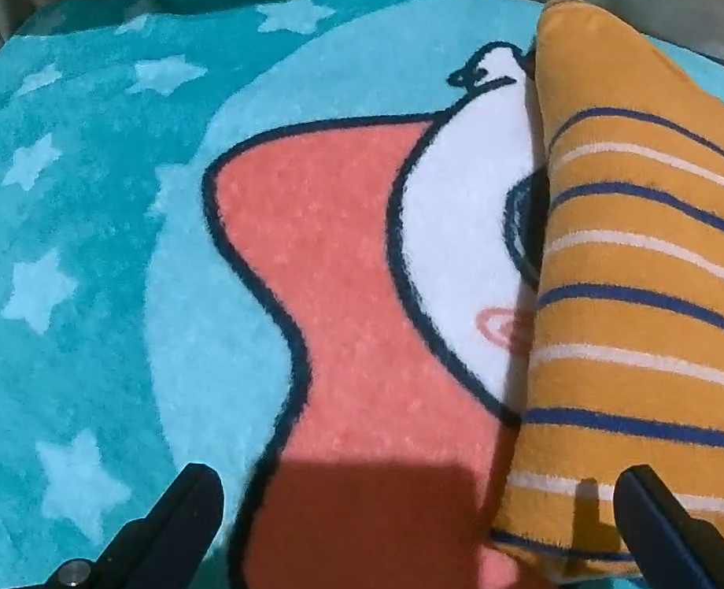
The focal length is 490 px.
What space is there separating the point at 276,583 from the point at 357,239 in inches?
6.12

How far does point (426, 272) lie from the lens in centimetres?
21.7

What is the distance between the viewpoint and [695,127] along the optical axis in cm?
17.5

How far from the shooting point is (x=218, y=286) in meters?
0.224

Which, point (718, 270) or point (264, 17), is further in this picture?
point (264, 17)

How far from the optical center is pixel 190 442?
0.194m

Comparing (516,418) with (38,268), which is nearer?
(516,418)

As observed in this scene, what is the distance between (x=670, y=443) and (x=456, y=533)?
8.8 centimetres

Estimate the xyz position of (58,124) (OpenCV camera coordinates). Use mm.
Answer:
(-226, -127, 291)

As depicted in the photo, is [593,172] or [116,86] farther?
[116,86]

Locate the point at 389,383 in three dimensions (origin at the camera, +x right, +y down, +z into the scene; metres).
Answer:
(0.011, 0.037, 0.198)

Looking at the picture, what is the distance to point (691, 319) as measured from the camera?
0.472 ft

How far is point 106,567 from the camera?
0.067 m

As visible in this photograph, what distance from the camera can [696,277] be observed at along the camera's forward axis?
5.92 inches

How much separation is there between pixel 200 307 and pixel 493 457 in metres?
0.147

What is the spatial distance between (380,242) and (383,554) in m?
0.137

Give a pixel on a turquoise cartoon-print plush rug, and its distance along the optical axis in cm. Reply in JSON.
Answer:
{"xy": [57, 240], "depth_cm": 24.7}

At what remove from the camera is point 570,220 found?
0.176 metres
